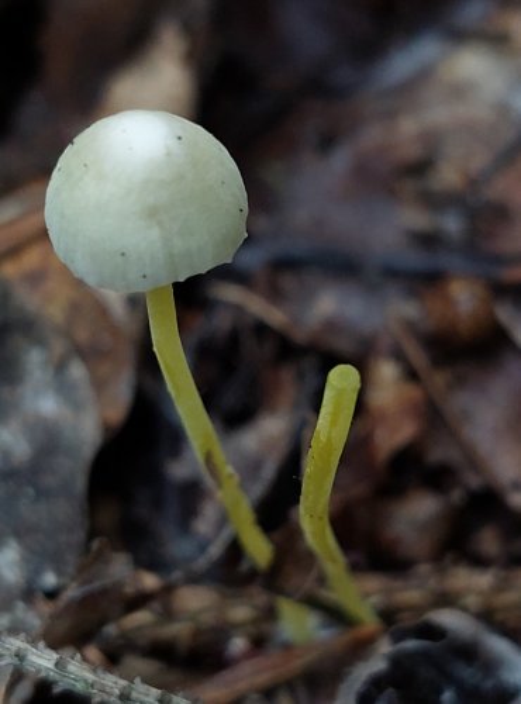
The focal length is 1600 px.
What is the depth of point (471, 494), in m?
0.167
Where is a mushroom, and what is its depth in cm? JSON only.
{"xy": [151, 245], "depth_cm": 11.3}
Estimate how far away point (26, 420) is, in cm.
16.2
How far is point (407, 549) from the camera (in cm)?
16.4
